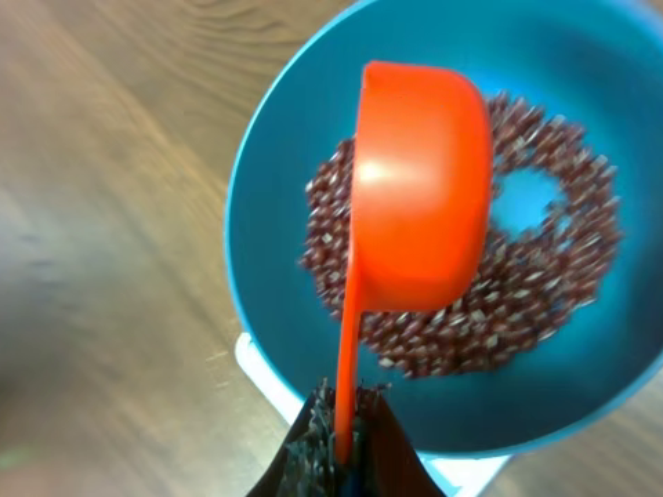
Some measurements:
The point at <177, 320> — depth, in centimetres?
33.0 cm

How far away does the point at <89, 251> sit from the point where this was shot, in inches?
15.4 in

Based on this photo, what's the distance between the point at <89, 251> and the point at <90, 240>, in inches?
0.4 in

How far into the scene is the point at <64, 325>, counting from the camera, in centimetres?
39.0 cm

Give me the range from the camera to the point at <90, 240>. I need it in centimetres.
39.3 cm

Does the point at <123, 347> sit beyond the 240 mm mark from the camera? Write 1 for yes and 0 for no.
1

